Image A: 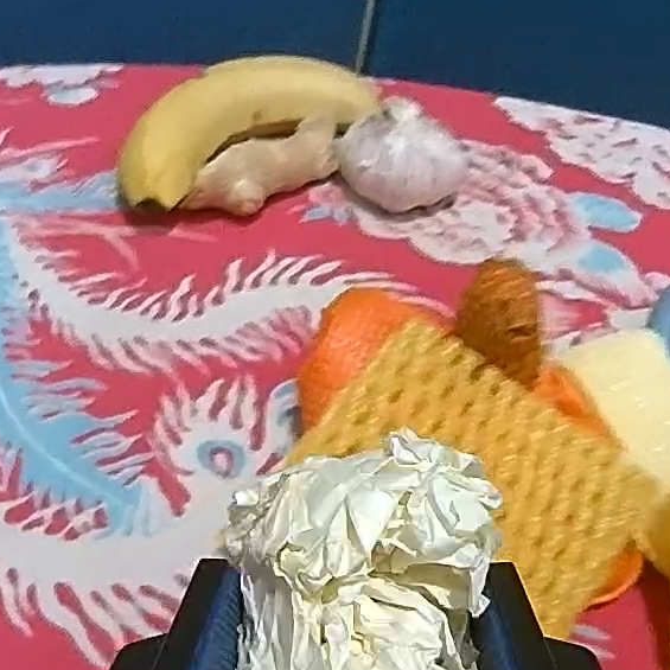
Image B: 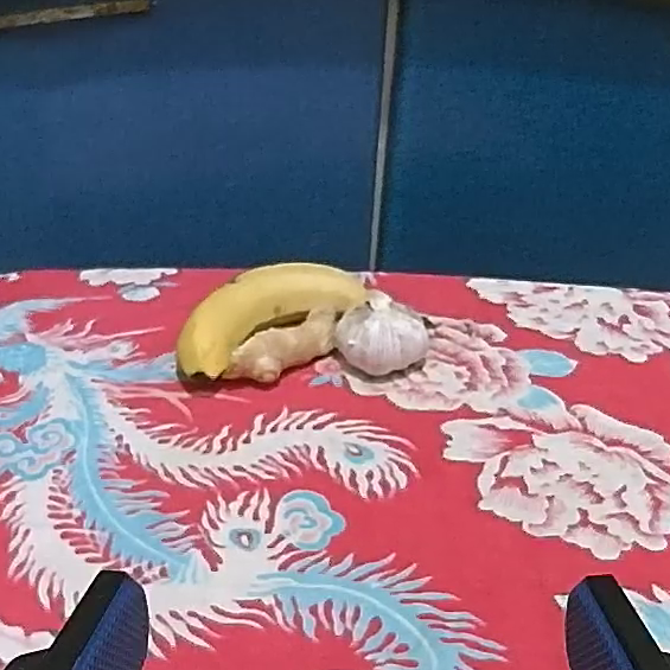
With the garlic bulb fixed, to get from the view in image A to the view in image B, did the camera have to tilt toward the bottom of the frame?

no

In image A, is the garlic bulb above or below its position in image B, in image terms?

above

